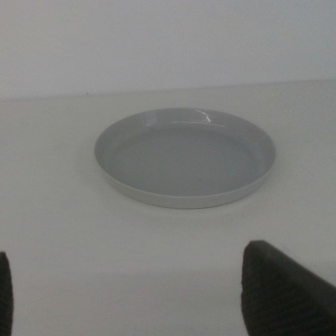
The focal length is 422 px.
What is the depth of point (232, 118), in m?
0.502
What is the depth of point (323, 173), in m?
0.424
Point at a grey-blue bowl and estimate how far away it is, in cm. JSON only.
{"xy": [187, 155], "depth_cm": 46.7}
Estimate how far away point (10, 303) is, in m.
0.116
